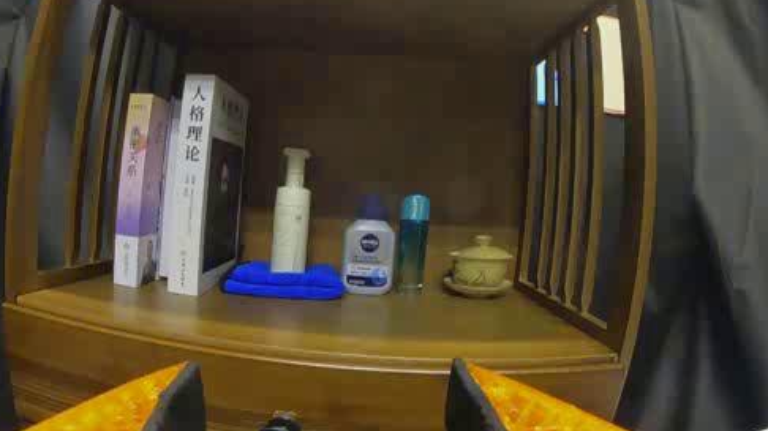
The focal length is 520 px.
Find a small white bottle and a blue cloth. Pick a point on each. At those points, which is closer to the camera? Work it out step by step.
Small white bottle: at (289, 201), depth ≈ 62.9 cm
Blue cloth: at (255, 280), depth ≈ 55.7 cm
Compare the depths: 55.7 < 62.9
Closer: blue cloth
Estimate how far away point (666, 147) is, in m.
1.156
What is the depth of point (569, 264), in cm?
50.8
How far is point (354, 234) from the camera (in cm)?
61.2
